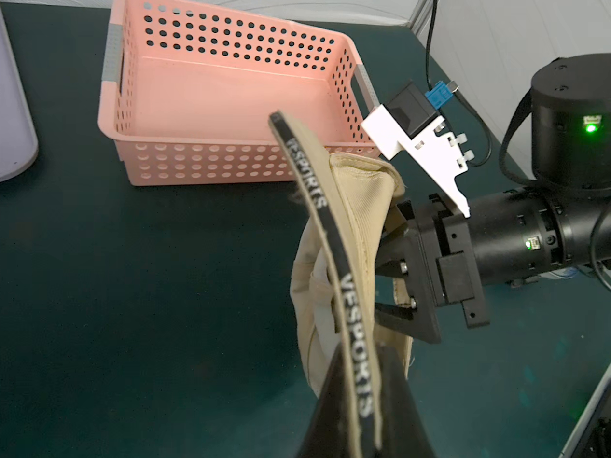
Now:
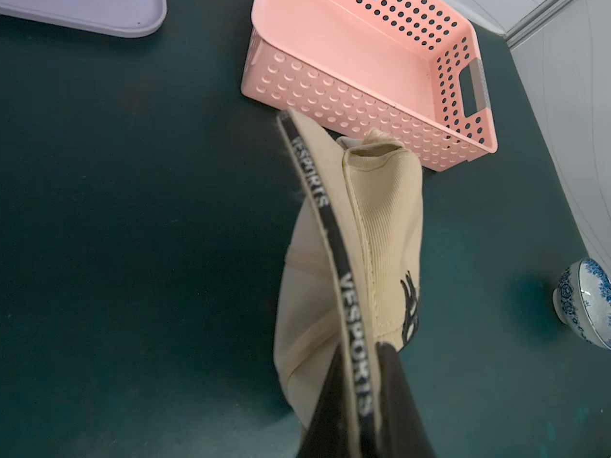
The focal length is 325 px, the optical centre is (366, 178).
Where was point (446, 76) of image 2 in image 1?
[341, 89]
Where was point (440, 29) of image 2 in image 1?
[321, 50]
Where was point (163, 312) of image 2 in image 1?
[91, 409]
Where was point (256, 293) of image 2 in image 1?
[184, 359]
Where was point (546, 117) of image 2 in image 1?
[468, 83]
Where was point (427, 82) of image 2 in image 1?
[330, 100]
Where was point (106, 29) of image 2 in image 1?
out of view
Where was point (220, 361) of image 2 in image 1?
[158, 433]
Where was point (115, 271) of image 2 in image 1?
[35, 391]
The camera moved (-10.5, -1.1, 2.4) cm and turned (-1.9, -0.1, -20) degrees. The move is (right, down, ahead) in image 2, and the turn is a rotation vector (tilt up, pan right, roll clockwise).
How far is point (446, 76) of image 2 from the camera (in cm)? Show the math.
Same point in image 1: (341, 89)
Lens distortion: small, but non-square pixels can throw off triangulation
Depth ≈ 47.0 cm
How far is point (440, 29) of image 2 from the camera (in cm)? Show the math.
Same point in image 1: (321, 50)
Lens distortion: small, but non-square pixels can throw off triangulation
Depth ≈ 46.9 cm
